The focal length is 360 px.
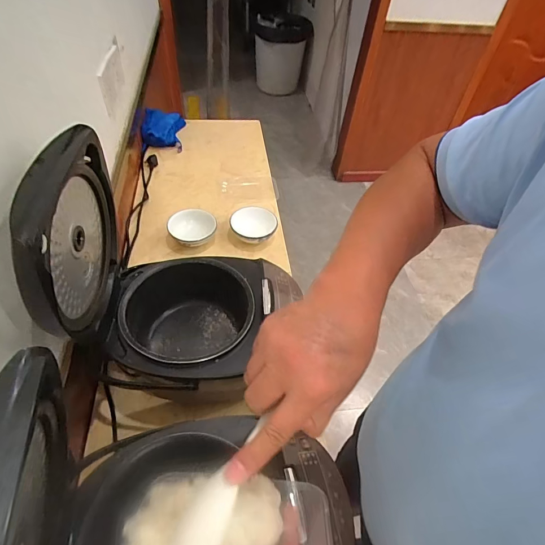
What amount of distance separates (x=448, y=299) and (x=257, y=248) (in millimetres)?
1428

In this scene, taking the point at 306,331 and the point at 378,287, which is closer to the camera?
the point at 306,331

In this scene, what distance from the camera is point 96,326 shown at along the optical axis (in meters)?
0.502

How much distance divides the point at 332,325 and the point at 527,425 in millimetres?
129

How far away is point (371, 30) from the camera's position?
1.946 metres

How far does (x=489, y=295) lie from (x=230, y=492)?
23.2 cm

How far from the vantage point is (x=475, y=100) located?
88.09 inches

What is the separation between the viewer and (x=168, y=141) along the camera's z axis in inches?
46.02

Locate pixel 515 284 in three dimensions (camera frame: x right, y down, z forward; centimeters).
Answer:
(16.0, 0.8, 23.4)

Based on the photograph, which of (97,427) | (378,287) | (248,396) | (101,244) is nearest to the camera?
(248,396)

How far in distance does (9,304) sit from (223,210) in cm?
65.3

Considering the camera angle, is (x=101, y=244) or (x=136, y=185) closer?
(x=101, y=244)

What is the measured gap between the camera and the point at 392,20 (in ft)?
6.186

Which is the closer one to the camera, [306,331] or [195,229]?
[306,331]

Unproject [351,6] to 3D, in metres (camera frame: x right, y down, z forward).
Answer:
(0.412, -1.386, 1.850)

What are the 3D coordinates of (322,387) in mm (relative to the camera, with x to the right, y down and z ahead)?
(35, 80, 248)

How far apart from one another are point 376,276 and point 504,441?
151 millimetres

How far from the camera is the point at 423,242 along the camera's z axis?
384 mm

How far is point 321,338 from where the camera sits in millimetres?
260

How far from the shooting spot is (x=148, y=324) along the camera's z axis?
0.661 meters

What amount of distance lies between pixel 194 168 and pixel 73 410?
0.772 meters

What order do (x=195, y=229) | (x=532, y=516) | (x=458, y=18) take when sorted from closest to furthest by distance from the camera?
1. (x=532, y=516)
2. (x=195, y=229)
3. (x=458, y=18)

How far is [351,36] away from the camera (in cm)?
198.7
